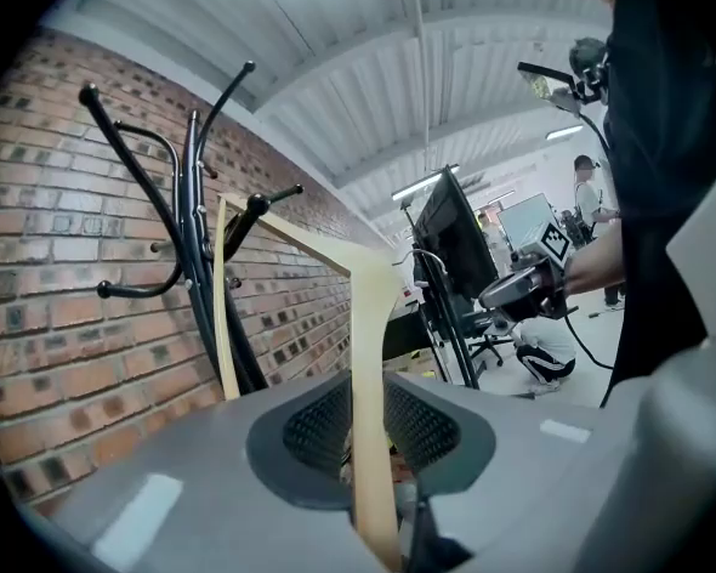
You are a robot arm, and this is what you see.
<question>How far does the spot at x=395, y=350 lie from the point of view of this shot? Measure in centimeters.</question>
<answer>109.2 centimeters</answer>
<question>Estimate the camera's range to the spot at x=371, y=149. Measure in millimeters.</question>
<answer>2040 millimeters</answer>
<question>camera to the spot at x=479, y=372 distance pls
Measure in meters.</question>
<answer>1.525 meters</answer>
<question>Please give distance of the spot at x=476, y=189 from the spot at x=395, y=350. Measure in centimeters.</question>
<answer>462.8 centimeters</answer>
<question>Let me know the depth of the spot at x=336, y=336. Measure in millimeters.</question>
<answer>917 millimeters</answer>
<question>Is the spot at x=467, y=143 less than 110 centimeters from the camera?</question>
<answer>no</answer>
